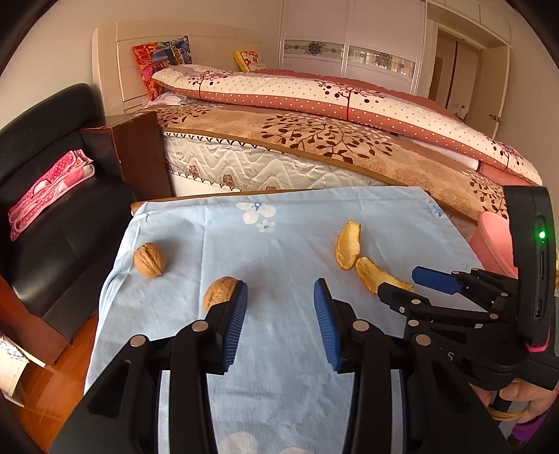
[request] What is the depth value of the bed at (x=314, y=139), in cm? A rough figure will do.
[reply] 49 cm
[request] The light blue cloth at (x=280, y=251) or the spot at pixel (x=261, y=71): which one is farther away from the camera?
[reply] the spot at pixel (x=261, y=71)
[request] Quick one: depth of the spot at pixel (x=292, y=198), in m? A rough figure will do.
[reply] 0.29 m
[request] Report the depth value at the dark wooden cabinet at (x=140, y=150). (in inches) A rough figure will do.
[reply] 22 in
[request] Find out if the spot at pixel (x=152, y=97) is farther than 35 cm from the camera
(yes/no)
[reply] yes
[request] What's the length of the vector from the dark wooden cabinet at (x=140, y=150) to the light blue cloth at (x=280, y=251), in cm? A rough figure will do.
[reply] 64 cm
